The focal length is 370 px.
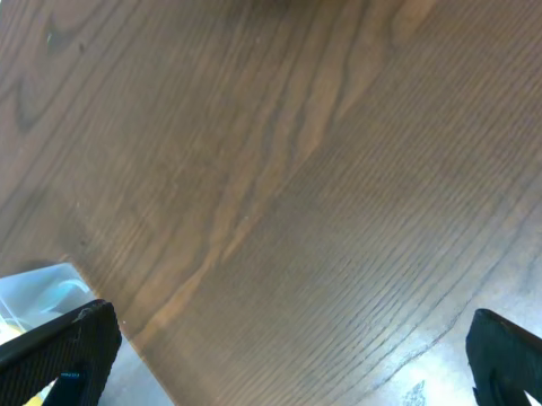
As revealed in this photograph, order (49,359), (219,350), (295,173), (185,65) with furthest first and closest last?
(219,350) > (185,65) > (295,173) > (49,359)

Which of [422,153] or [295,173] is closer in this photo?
[422,153]

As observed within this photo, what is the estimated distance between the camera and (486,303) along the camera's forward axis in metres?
0.253

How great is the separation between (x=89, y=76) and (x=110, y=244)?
162 millimetres

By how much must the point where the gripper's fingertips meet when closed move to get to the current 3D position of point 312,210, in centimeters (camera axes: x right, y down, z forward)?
(2.9, -2.9, 19.5)

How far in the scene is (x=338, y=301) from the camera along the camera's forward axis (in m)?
0.292

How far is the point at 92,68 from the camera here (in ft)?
1.144

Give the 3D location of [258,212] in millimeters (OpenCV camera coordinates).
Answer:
(-10, 8, 307)

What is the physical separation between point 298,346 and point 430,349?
0.106 metres

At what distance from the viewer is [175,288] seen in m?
0.348

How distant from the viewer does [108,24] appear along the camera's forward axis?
33.6 cm

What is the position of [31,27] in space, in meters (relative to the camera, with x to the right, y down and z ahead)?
(-0.236, -0.173, 0.368)

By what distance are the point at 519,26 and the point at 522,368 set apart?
0.239m

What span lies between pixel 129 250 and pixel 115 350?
0.278m

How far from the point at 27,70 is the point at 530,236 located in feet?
1.539

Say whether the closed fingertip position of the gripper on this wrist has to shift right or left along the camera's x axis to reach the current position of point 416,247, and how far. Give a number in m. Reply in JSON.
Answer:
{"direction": "right", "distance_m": 0.103}

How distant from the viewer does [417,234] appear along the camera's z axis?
264 mm

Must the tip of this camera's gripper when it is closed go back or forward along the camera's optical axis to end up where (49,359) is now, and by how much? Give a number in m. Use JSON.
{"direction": "back", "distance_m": 0.021}

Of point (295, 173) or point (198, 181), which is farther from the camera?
point (198, 181)

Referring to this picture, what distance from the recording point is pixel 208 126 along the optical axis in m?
0.313

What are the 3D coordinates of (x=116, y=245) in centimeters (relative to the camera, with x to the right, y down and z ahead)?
(-15.1, 4.1, 36.6)

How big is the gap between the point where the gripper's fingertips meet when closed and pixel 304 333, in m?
0.226

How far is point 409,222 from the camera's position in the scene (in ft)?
0.870

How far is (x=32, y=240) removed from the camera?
16.02 inches

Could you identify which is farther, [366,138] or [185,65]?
[185,65]

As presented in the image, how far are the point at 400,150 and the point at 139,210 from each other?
9.41 inches

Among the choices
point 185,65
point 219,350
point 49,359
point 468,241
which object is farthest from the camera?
point 219,350
